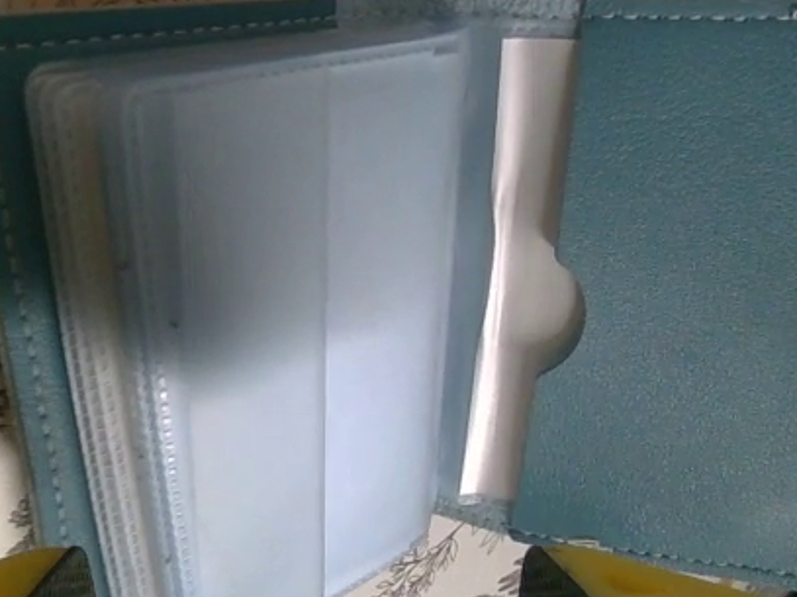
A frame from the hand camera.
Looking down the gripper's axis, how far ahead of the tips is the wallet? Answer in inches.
1.7

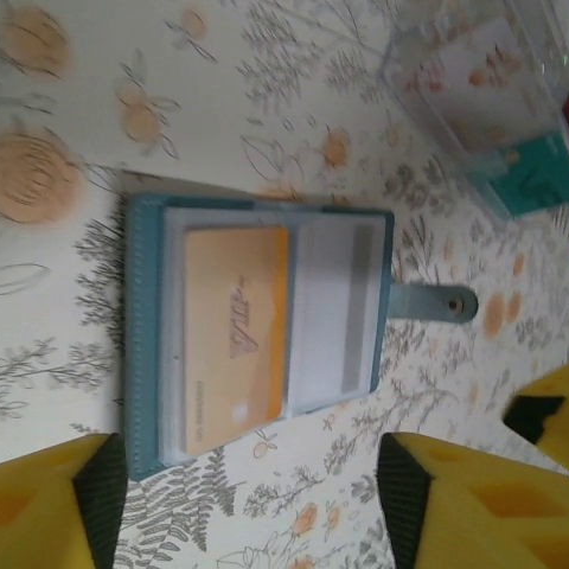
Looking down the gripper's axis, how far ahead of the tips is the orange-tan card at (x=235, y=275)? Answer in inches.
3.7

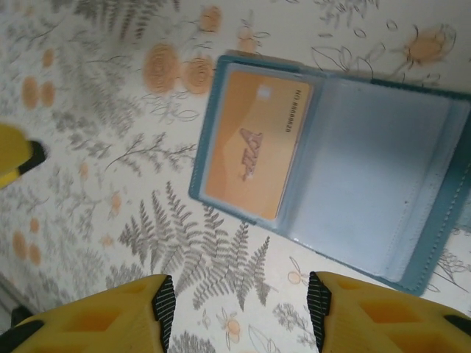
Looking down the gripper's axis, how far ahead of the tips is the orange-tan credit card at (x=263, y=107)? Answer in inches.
4.3

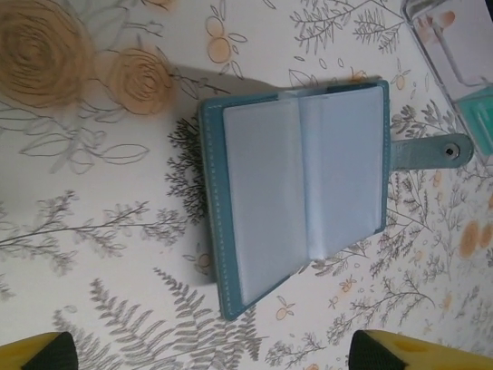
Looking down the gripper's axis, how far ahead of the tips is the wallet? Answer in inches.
4.6

